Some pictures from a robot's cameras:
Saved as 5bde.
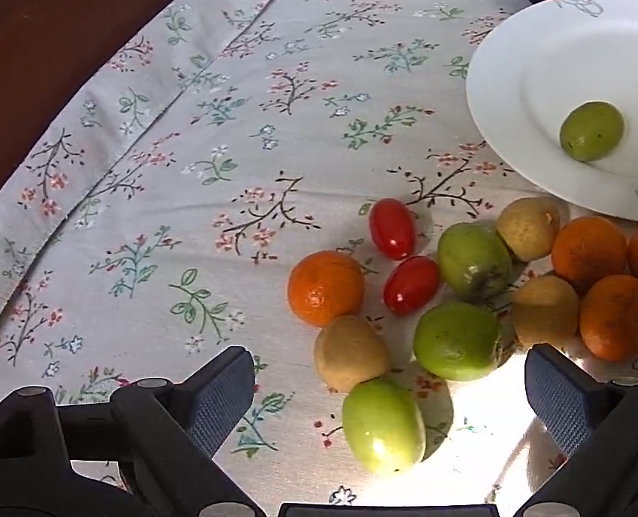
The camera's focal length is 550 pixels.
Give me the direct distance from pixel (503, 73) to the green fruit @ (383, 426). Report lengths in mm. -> 217 mm
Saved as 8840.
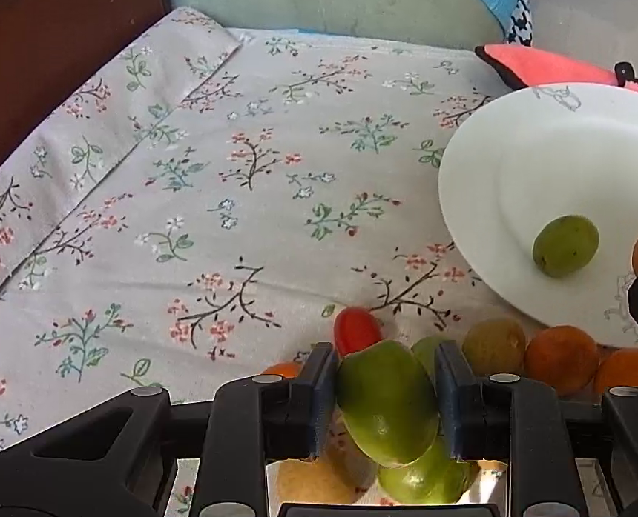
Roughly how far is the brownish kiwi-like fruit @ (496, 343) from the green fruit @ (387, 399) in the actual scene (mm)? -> 92 mm
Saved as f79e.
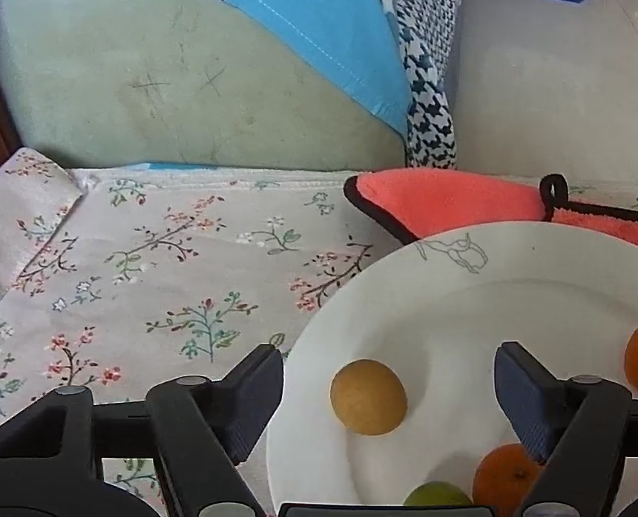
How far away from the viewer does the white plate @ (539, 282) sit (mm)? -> 240 mm
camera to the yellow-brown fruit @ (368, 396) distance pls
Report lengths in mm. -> 204 mm
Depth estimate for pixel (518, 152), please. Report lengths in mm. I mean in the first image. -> 255 mm
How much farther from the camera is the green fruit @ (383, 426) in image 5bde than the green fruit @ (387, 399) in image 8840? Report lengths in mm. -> 39 mm
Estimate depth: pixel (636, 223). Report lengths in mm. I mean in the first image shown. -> 220 mm
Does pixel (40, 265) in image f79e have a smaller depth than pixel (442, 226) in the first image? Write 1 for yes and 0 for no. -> 0
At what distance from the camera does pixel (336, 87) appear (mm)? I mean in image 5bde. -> 345 mm
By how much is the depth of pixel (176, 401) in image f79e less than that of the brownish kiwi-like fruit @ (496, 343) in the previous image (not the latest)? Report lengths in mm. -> 113 mm
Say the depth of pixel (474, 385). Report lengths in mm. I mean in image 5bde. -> 199 mm
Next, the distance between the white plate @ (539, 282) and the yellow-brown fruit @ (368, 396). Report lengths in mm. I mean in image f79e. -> 99 mm
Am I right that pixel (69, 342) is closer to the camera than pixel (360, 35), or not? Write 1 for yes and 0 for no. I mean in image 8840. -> 1
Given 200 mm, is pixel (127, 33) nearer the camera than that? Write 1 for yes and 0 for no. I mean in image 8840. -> 0
